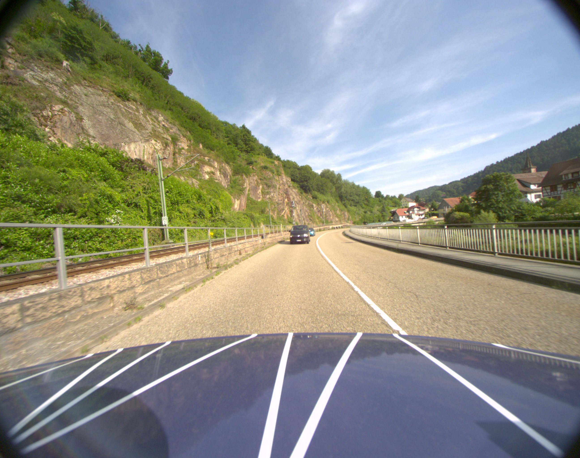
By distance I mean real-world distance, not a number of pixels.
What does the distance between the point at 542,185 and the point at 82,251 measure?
8973 cm

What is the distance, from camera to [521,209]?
4231 centimetres

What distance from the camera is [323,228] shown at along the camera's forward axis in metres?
74.4

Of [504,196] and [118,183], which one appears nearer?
[118,183]

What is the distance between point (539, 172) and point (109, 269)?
105000 millimetres

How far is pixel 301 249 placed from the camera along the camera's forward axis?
1592 centimetres

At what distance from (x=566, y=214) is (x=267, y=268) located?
55.7 m

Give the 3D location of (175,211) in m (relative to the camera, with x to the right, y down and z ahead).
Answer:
(-13.17, -2.22, 23.24)

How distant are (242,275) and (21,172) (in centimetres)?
1509

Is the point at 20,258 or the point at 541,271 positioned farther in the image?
the point at 20,258

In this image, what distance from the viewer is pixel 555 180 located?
5147 cm

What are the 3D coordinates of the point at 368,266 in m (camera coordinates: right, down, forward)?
(3.18, 1.44, 8.33)

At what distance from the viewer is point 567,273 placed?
5174mm

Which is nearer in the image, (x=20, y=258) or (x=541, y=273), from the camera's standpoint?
(x=541, y=273)

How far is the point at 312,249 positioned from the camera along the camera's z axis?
49.9 ft

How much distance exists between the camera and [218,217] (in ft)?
98.4

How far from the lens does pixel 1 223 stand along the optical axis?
25.5ft

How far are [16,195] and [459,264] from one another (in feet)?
66.9

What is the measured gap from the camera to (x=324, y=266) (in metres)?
8.83

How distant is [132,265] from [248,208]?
51108mm

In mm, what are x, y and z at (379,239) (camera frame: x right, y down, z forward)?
(8334, 758, 19169)

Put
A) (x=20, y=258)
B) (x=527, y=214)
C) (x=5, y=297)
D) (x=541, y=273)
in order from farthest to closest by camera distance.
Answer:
(x=527, y=214) → (x=20, y=258) → (x=541, y=273) → (x=5, y=297)

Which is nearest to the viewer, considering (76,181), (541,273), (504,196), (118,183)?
(541,273)
